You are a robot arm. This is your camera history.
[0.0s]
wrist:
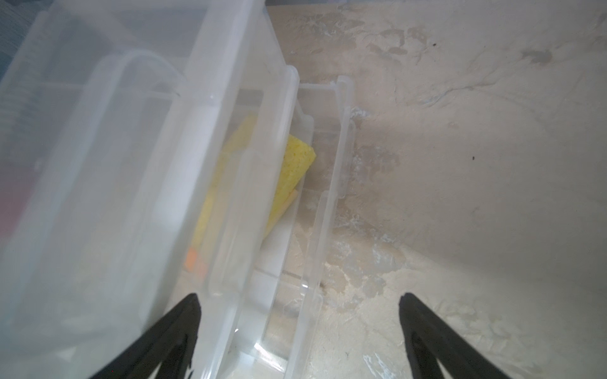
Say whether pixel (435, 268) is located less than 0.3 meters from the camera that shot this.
yes
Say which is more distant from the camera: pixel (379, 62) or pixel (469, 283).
pixel (379, 62)
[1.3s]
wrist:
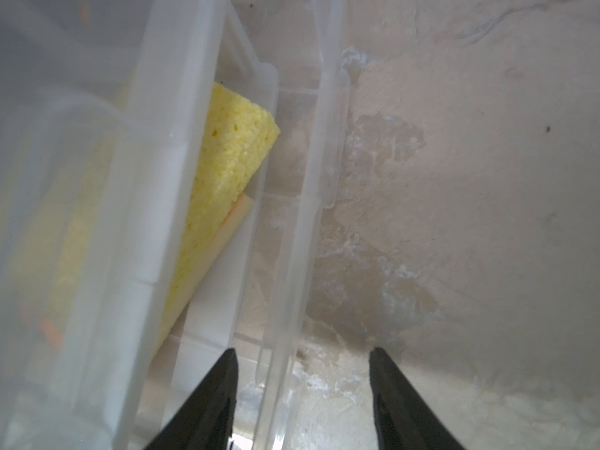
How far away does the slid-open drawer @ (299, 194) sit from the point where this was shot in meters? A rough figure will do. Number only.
0.15
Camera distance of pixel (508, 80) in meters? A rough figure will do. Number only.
0.13
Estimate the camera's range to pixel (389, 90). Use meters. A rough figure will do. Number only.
0.15
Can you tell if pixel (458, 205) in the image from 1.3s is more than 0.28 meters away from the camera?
no
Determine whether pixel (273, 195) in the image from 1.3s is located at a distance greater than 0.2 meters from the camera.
no
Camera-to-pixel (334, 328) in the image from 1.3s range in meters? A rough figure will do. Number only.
0.14
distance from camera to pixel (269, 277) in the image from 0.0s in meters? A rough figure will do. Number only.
0.20
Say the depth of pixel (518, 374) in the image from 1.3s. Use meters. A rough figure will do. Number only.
0.12
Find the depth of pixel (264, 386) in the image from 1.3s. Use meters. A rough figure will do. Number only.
0.14
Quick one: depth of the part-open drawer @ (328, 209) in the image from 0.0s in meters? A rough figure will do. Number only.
0.21
